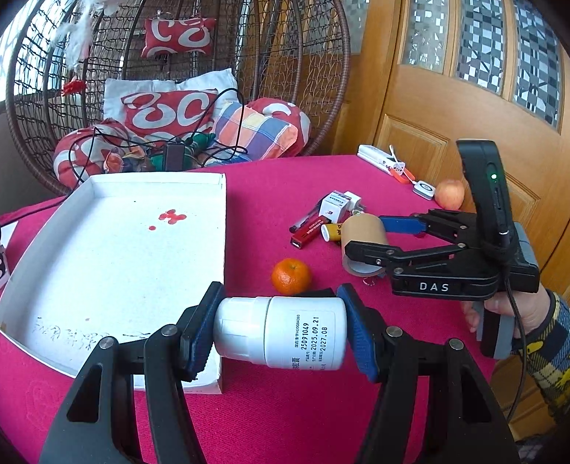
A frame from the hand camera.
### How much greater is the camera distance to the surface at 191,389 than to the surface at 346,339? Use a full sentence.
The extra depth of the surface at 191,389 over the surface at 346,339 is 2 cm.

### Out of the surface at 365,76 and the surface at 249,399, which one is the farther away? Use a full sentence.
Ranking the surface at 365,76 and the surface at 249,399 by depth, the farther comes out as the surface at 365,76.

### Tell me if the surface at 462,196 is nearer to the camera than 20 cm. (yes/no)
no

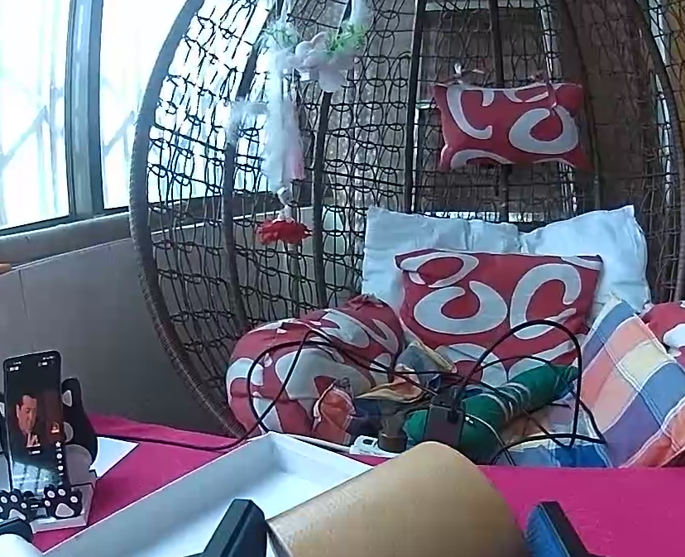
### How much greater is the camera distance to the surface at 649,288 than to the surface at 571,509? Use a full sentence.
The extra depth of the surface at 649,288 over the surface at 571,509 is 43 cm.

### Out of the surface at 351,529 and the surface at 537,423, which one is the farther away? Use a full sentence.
Ranking the surface at 351,529 and the surface at 537,423 by depth, the farther comes out as the surface at 537,423.

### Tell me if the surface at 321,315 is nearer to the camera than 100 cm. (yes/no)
yes

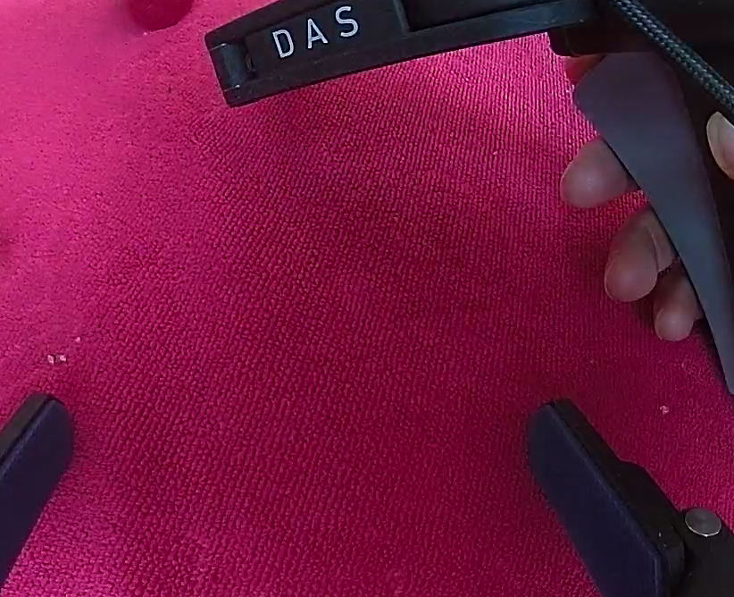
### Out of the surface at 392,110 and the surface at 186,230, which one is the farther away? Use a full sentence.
Ranking the surface at 392,110 and the surface at 186,230 by depth, the farther comes out as the surface at 392,110.

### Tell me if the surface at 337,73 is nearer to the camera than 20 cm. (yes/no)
yes

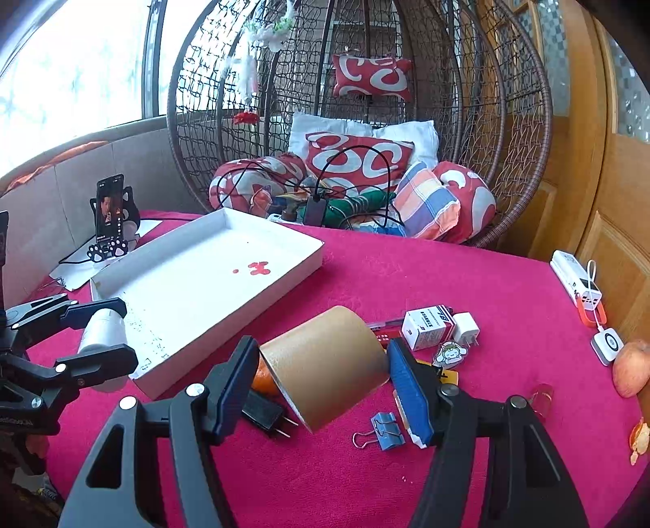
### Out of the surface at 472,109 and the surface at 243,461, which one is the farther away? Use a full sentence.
Ranking the surface at 472,109 and the surface at 243,461 by depth, the farther comes out as the surface at 472,109.

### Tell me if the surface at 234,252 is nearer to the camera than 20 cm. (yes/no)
no

